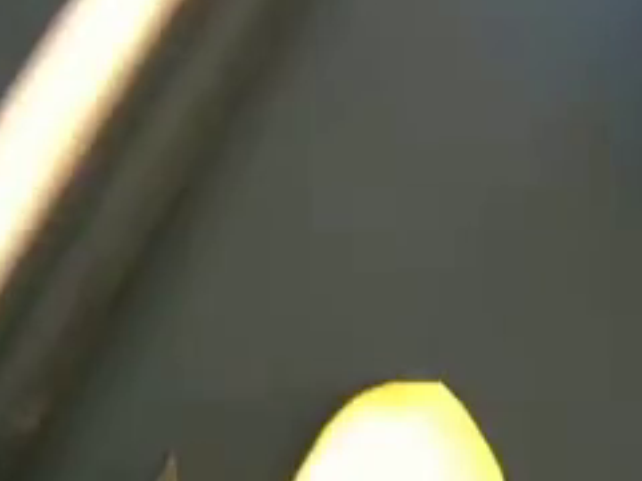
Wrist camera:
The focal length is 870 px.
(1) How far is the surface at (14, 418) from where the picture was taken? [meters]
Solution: 0.208 meters
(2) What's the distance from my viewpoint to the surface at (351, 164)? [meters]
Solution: 0.248 meters
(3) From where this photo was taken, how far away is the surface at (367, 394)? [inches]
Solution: 8.5 inches
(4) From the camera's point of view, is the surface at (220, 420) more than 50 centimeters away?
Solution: no
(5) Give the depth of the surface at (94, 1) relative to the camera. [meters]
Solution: 0.241 meters
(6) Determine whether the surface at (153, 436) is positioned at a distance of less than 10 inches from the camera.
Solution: yes
